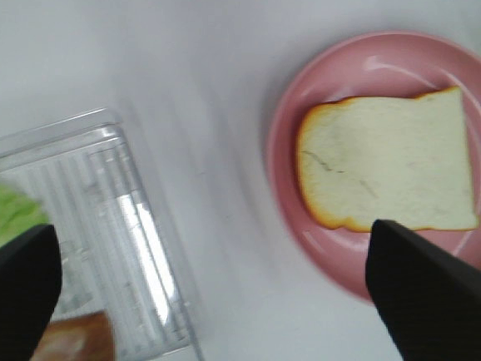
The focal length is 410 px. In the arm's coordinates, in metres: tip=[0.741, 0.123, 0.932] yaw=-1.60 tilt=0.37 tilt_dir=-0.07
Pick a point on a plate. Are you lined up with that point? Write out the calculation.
Plate: pixel (391, 63)
Where the gripper would land: (203, 185)
Error right in the image ≈ 0.146 m
Error up in the image ≈ 0.098 m
Image right, in the arm's axes = (cos(yaw), sin(yaw)) = (cos(-1.60), sin(-1.60)) = (-0.029, -1.000)
Image up, in the arm's axes = (-sin(yaw), cos(yaw)) = (1.000, -0.029)
Move = error right × image right + error up × image up = 0.146 × (-0.029, -1.000) + 0.098 × (1.000, -0.029) = (0.094, -0.149) m
New position = tip + move = (0.741, 0.123) + (0.094, -0.149) = (0.835, -0.026) m
Distance to move = √(0.094² + (-0.149)²) = 0.176 m
Lined up (within 0.02 m)? 0.176 ≥ 0.02, so no
